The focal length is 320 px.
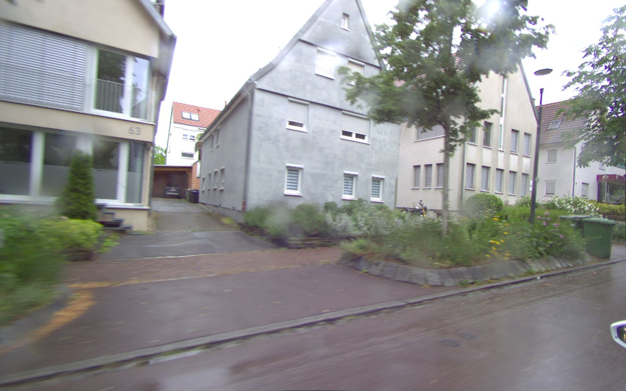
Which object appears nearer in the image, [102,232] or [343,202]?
[102,232]

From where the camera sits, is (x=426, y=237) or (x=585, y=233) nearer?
(x=426, y=237)

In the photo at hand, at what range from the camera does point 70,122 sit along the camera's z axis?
31.6ft

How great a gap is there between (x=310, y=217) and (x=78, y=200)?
6.49m

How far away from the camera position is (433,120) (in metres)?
7.94

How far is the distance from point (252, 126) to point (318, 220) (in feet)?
16.9

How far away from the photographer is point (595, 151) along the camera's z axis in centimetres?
1443

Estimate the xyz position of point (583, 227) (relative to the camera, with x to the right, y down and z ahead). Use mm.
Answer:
(7704, 828, 9218)

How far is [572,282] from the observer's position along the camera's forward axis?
7.98 m

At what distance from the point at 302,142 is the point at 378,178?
15.1 ft

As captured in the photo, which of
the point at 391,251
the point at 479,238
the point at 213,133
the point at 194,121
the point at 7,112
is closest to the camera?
the point at 391,251

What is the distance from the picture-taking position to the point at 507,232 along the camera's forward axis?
7646 mm

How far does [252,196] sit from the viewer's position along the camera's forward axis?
12.7 m

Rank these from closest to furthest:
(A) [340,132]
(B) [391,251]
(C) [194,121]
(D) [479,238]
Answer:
(B) [391,251] < (D) [479,238] < (A) [340,132] < (C) [194,121]

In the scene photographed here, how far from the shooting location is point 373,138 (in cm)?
1562

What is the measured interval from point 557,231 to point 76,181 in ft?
42.3

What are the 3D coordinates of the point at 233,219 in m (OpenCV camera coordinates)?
(-3.65, 0.92, 14.34)

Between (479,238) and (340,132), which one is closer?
(479,238)

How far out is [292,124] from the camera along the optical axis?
13.6m

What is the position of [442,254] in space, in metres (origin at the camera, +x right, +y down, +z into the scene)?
(2.46, 1.06, 6.20)

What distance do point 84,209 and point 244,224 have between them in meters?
4.75

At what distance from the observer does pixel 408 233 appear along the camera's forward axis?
693cm

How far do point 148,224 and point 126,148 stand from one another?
2.66 meters
